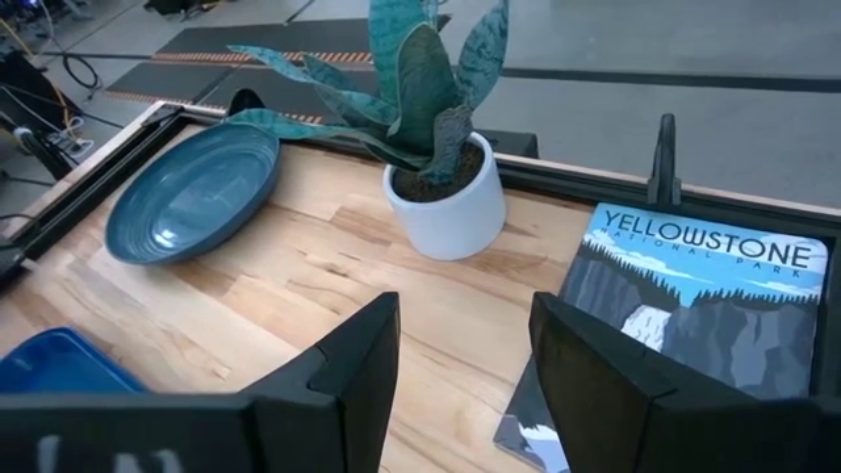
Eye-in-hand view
Input: Compare the Yellowstone booklet at 704,287 and the potted plant at 418,120: which one is closer to the gripper's fingertips? Answer in JSON.
Output: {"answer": "potted plant"}
Input: Locate the white plant pot at 454,224 first; is the Yellowstone booklet at 704,287 on its left or right side in the image? Answer in JSON.
Output: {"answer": "right"}
Input: Toward the potted plant at 418,120 in the image: is the white plant pot at 454,224 moved up or down? Answer in JSON.
Output: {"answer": "up"}
Input: Would the fingertips undershoot the white plant pot at 454,224 if the gripper advanced 0.1 m? Answer in JSON.
Output: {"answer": true}
